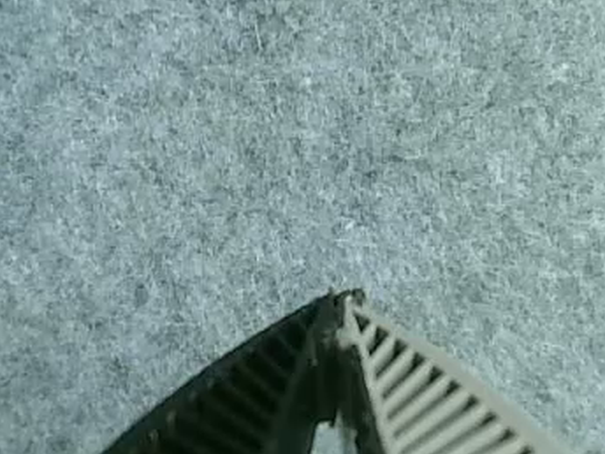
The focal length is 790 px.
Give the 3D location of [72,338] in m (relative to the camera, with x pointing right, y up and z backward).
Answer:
(-0.049, -0.024, -0.176)

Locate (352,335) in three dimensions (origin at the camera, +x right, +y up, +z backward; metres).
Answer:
(0.008, -0.017, -0.121)

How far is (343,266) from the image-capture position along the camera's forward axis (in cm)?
17.0

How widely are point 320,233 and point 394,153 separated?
23mm

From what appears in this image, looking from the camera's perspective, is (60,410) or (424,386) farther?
(60,410)

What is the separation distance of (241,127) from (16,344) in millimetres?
67

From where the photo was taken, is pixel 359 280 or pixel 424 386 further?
pixel 359 280

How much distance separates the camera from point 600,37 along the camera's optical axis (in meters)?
0.163

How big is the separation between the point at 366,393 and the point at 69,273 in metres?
0.092

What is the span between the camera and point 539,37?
0.540ft

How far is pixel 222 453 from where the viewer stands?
97mm

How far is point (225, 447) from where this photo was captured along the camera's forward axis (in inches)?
3.86

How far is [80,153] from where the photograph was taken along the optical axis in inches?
6.92

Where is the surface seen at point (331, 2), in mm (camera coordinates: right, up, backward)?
(6, 48, -169)

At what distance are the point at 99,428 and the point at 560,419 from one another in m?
0.099

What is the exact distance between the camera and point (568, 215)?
0.164 meters

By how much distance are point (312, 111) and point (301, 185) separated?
0.053 ft

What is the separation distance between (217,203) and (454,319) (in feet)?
0.186

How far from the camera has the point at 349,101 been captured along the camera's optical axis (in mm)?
169

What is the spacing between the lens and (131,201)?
0.573 feet

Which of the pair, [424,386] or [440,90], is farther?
[440,90]
